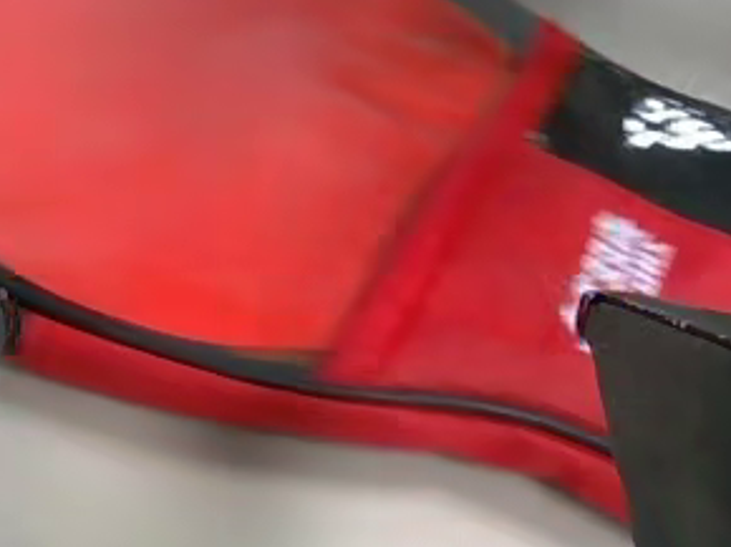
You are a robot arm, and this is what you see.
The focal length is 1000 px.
Prompt: Is it the surface at [195, 255] or the surface at [427, 119] that's farther from the camera?
Response: surface at [427, 119]

